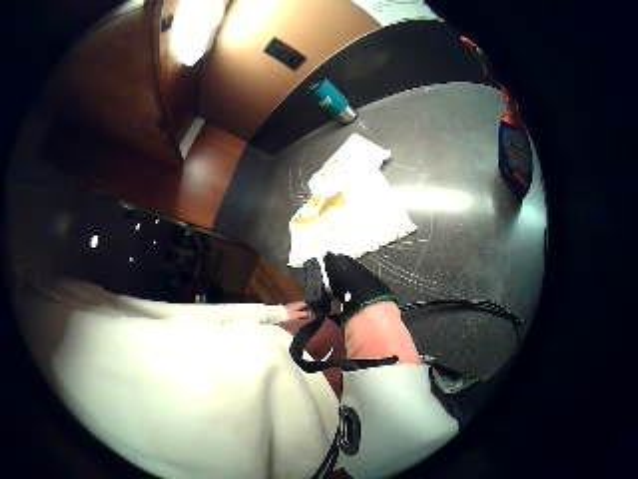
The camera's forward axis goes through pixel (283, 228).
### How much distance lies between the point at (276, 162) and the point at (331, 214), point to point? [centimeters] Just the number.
66.5

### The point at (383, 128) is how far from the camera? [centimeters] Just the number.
33.2

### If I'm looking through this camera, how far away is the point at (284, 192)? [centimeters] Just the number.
69.4

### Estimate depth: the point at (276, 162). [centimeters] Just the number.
92.1

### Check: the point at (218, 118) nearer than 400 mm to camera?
no

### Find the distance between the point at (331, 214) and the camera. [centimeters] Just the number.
40.2

